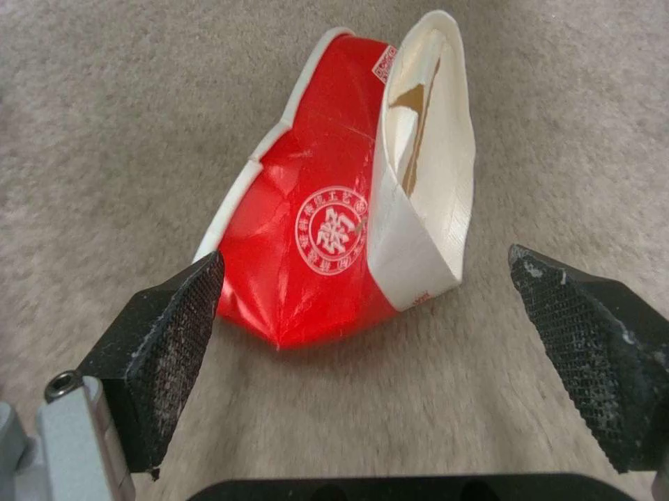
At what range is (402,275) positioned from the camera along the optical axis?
0.123 m

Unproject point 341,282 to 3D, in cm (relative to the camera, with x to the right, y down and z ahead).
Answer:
(0.3, 1.0, 14.2)

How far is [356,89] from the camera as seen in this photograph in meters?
0.180

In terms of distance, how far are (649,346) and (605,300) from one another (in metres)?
0.012

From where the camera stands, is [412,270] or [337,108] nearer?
[412,270]

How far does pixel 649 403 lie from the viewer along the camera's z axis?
72mm

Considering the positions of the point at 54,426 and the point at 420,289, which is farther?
the point at 420,289

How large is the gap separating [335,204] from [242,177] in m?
0.046

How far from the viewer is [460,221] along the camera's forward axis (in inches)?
6.46

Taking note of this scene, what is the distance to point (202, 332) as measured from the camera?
0.350 ft

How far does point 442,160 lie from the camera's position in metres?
0.156

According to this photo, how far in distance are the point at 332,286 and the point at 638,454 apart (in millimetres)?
98

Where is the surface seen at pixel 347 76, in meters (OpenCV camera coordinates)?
(0.007, -0.071, 0.184)

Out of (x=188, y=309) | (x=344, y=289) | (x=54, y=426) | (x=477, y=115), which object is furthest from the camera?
(x=477, y=115)

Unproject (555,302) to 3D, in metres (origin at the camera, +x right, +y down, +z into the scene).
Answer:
(0.064, 0.011, 0.097)

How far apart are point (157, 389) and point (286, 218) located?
3.32 inches

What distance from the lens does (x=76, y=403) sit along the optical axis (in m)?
0.065

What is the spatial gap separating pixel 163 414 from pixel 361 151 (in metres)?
0.119

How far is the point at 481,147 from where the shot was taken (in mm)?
199

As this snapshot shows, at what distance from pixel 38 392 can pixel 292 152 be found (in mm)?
132

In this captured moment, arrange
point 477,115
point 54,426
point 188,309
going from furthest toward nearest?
1. point 477,115
2. point 188,309
3. point 54,426

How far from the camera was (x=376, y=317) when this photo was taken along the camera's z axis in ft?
0.443

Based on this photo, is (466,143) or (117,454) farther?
(466,143)
